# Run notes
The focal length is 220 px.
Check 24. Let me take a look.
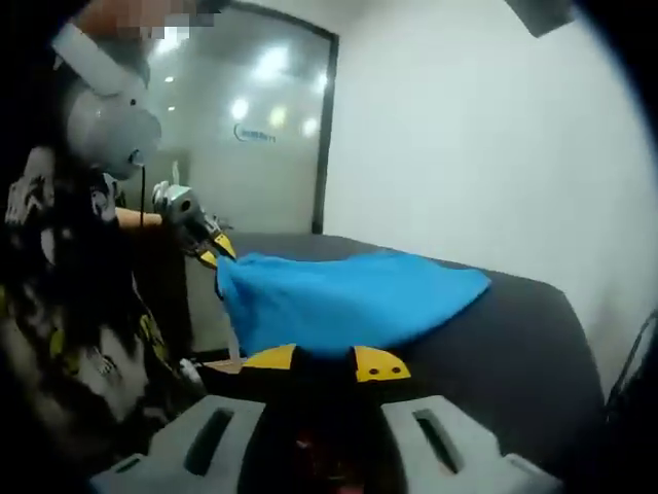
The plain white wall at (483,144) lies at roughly 55 cm from the camera.
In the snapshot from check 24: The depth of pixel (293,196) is 124 cm.
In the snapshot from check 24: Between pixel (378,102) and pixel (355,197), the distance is 53 cm.
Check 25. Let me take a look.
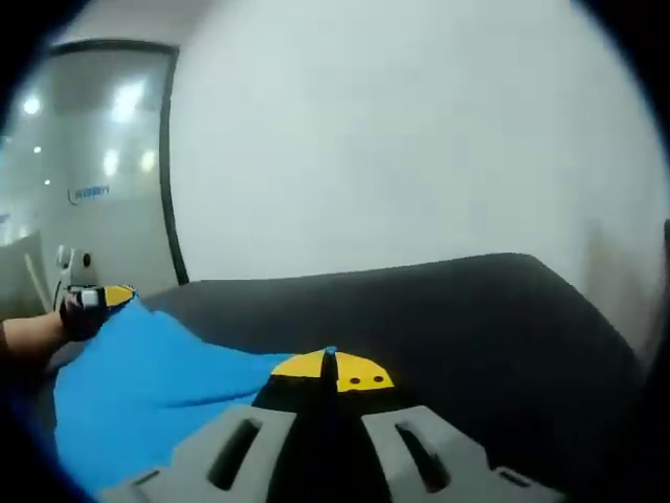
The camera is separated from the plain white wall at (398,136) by 38 cm.
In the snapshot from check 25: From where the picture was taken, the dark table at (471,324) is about 16 cm away.
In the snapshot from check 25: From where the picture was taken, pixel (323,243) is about 52 cm away.
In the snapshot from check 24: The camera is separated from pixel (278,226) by 123 cm.
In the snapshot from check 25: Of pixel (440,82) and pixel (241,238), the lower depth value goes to pixel (440,82).
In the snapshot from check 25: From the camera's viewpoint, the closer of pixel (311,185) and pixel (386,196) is pixel (386,196).
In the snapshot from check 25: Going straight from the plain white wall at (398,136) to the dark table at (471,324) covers 37 cm.
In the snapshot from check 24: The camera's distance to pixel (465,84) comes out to 54 cm.
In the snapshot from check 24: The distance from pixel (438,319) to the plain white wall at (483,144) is 70 cm.
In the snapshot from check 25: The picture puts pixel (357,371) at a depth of 9 cm.
